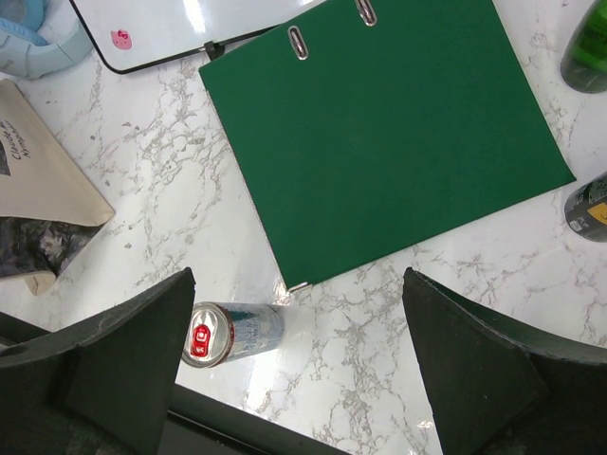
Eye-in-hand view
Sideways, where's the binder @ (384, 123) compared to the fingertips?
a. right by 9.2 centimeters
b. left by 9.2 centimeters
a.

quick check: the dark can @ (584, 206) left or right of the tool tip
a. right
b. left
a.

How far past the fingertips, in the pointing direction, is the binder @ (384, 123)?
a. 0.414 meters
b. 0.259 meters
b.

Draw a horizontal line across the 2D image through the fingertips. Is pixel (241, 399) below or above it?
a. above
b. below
b.

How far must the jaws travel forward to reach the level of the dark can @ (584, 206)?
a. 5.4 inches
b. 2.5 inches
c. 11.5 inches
a.

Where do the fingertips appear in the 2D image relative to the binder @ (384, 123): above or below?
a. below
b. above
a.

